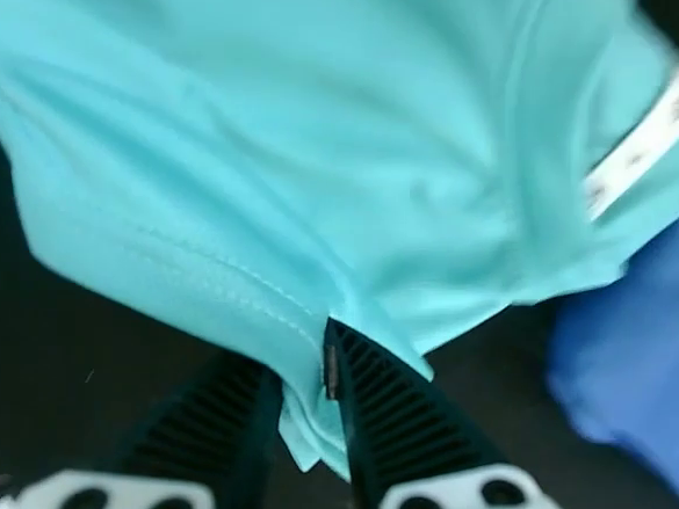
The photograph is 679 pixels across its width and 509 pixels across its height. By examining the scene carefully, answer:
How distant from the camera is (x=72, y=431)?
0.209 m

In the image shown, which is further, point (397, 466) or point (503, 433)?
point (503, 433)

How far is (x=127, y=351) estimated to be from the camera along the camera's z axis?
0.194 metres

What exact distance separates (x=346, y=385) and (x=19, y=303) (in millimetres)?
138

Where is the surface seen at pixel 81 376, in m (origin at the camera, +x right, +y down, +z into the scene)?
(-0.097, 0.046, 0.198)

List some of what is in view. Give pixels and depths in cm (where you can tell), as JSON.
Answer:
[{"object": "teal shirt", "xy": [313, 148]}, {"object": "blue shirt", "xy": [649, 370], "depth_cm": 16.4}]

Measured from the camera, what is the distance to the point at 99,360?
0.195 m

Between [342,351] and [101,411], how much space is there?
135 millimetres

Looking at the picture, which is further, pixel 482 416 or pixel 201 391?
pixel 482 416

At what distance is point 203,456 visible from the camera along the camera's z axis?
8.5cm

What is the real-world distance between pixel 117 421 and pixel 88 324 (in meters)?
0.045

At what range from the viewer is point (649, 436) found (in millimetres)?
175

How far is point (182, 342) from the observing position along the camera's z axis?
19.4 centimetres

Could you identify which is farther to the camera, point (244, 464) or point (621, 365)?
point (621, 365)

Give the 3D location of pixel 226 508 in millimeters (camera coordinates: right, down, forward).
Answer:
(-16, 36, 76)

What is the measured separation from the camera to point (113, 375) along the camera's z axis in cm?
19.8

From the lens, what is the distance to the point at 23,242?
0.174 meters

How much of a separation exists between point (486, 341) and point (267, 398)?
117mm
